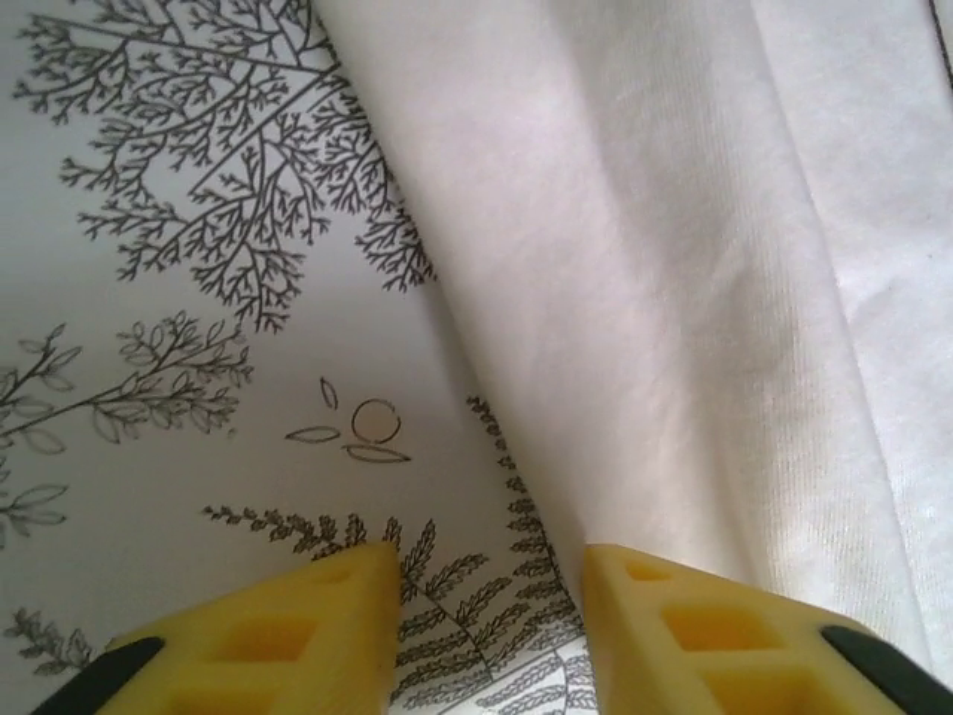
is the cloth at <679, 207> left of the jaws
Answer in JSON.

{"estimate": false}

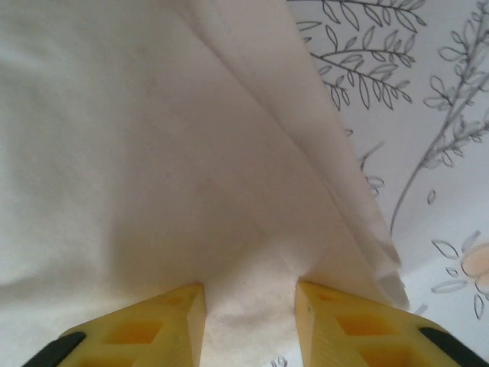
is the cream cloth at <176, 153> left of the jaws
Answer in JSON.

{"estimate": true}

